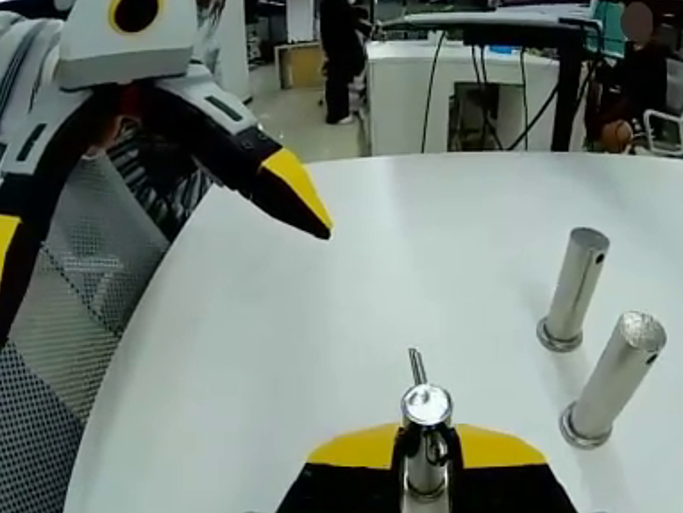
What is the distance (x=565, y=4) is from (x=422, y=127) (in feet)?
5.214

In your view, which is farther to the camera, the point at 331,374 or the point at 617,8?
the point at 617,8

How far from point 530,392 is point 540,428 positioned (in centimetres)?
2.1

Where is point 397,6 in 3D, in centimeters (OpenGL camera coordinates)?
(63.0, 346.6, -437.7)

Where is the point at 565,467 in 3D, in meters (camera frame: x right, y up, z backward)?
(0.090, -0.089, -0.119)

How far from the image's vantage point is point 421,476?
4.51 inches

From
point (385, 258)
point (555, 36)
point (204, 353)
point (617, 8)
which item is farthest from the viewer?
point (617, 8)

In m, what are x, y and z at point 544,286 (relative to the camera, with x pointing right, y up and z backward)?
(0.128, -0.019, -0.215)

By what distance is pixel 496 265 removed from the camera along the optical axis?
239 mm

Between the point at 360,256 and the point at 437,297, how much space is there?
67 mm

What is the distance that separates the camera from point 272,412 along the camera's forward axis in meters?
0.167

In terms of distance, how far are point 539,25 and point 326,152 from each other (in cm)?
252.8

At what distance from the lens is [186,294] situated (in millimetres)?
249

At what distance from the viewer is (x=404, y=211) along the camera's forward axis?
0.311 m

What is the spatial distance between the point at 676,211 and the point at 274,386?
0.403 metres

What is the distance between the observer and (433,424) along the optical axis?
0.310 ft

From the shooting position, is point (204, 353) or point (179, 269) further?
point (179, 269)

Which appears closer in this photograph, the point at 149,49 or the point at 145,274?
the point at 149,49

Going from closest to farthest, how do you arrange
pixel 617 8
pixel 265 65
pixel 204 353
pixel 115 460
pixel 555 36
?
pixel 115 460, pixel 204 353, pixel 555 36, pixel 617 8, pixel 265 65

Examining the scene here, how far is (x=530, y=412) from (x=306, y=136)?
3300 millimetres

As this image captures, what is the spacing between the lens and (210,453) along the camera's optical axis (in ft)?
0.490

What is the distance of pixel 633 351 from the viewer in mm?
94

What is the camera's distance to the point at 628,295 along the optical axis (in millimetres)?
195
